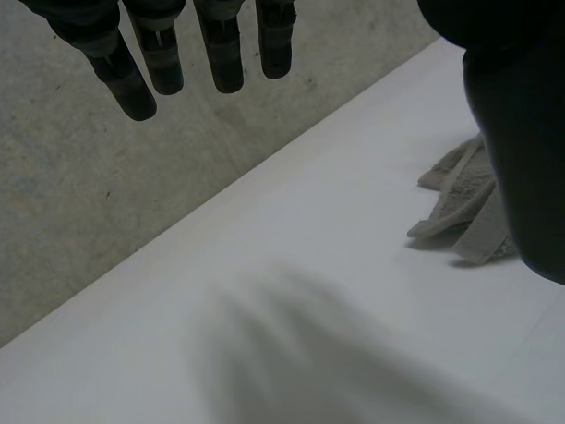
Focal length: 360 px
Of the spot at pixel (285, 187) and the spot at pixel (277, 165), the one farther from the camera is the spot at pixel (277, 165).
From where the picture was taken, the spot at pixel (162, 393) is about 261 millimetres away.
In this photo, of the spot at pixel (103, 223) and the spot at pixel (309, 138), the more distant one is the spot at pixel (309, 138).
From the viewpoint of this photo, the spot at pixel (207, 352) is 276 millimetres away.
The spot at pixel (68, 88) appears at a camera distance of 521 millimetres.
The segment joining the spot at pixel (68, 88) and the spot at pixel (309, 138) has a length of 382 millimetres.
